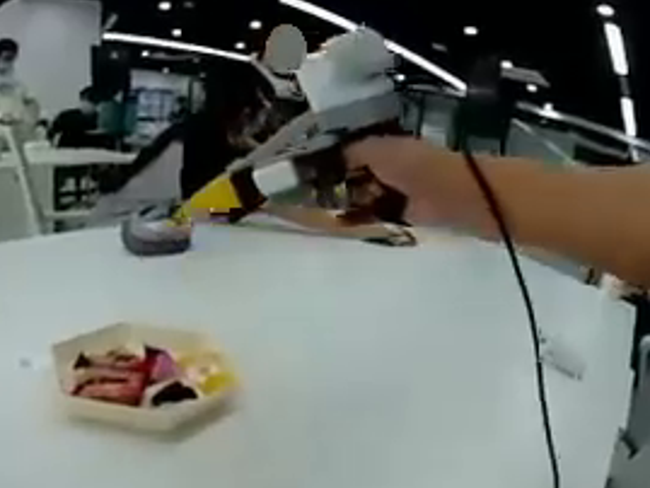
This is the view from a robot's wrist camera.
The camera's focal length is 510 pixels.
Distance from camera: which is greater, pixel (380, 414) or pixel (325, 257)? Pixel (325, 257).
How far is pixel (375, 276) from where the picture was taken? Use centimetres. Roughly 108.1 centimeters.
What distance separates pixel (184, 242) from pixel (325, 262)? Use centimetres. Roughly 30.2 centimeters.
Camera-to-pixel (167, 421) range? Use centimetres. Roughly 41.5 centimeters.
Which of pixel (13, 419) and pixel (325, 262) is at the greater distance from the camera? Pixel (325, 262).
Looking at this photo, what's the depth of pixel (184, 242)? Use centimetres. Roughly 98.2 centimeters.
